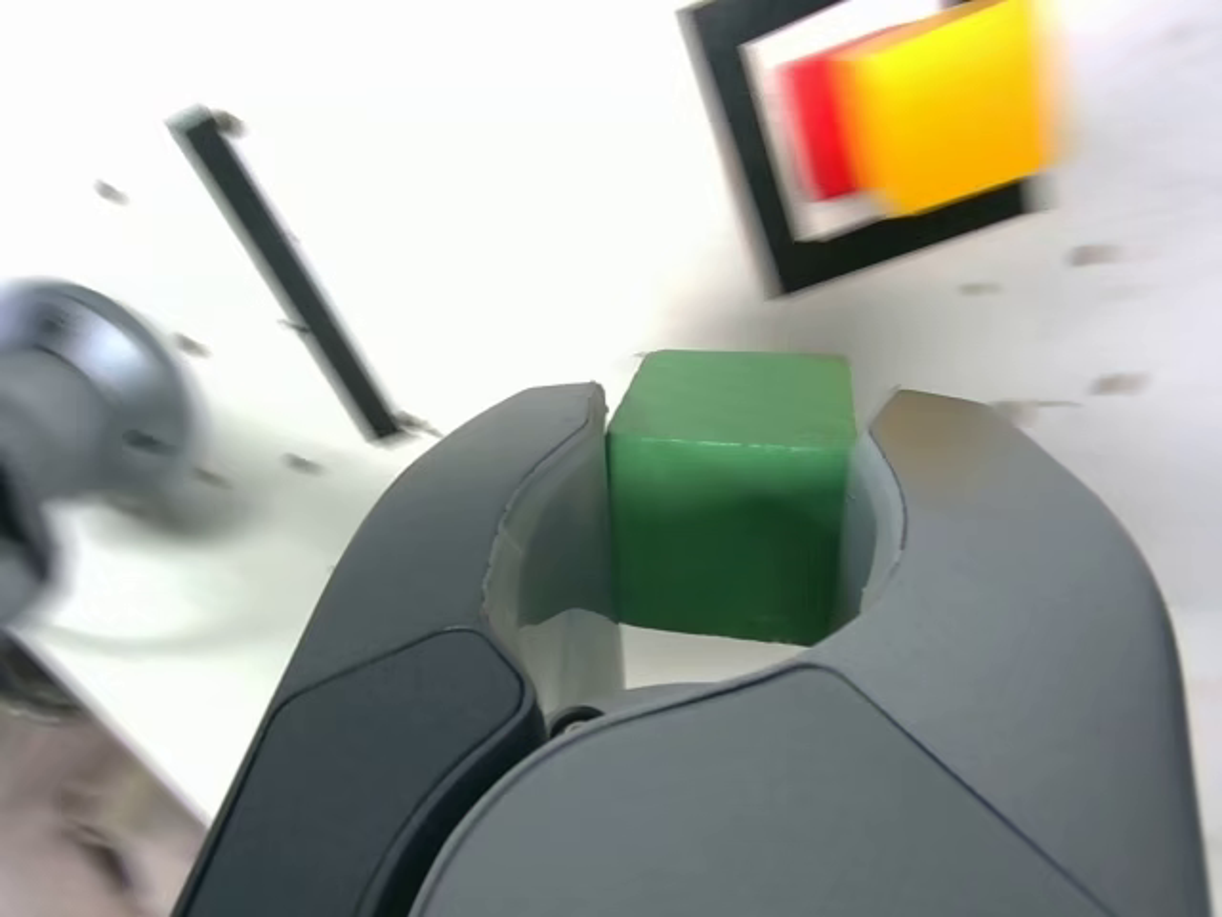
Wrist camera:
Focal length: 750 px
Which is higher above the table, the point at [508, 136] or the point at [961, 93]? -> The point at [961, 93]
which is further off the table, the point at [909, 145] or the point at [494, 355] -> The point at [909, 145]
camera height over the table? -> About 286 mm
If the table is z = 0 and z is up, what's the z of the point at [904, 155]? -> About 82 mm
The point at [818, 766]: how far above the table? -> About 248 mm
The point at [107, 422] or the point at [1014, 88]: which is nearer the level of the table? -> The point at [107, 422]
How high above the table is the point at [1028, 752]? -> About 246 mm
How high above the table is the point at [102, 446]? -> About 31 mm
